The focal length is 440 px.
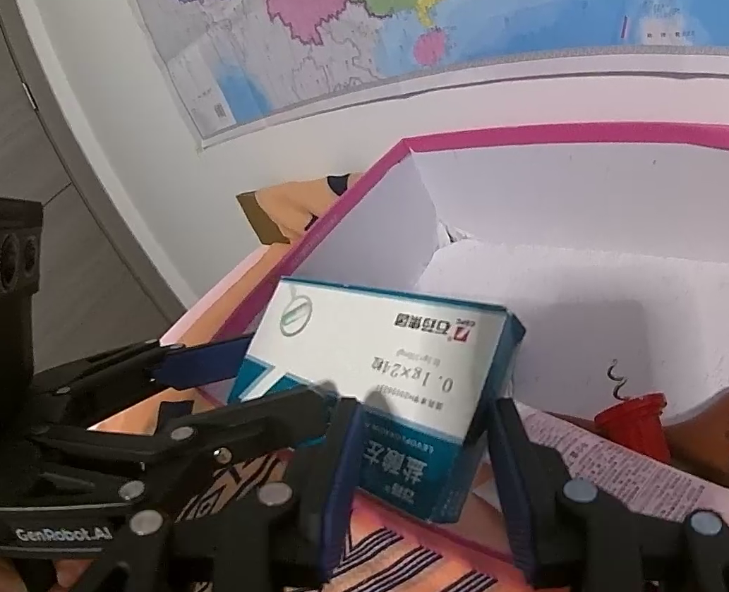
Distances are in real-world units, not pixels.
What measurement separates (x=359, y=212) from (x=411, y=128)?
139 millimetres

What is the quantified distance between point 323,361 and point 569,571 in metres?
0.11

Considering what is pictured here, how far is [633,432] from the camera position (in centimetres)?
15.4

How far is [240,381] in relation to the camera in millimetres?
186

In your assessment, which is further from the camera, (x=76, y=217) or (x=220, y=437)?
(x=76, y=217)

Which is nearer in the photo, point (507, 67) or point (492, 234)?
point (507, 67)

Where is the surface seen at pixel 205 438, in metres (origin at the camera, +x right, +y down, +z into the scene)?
(-0.048, 0.042, 0.118)

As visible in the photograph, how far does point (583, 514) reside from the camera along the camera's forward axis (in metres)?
0.07

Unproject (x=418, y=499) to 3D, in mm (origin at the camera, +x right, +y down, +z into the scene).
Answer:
(14, 59, 115)

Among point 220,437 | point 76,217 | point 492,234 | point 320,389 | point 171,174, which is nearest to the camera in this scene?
point 220,437

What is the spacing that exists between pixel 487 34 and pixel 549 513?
0.32 meters

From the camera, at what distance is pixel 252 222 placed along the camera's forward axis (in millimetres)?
641

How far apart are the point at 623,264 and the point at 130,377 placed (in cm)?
31.0

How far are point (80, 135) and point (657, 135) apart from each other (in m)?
1.47

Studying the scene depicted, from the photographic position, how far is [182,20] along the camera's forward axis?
1.602 feet

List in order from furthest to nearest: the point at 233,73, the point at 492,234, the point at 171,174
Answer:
the point at 171,174 → the point at 233,73 → the point at 492,234

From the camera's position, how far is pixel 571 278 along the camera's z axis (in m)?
0.28

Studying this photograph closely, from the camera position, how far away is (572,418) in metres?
0.21

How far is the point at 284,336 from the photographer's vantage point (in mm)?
177

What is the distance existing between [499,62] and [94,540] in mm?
359

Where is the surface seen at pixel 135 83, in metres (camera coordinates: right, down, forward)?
(-0.473, -0.419, 0.708)

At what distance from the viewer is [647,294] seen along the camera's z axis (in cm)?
24.0
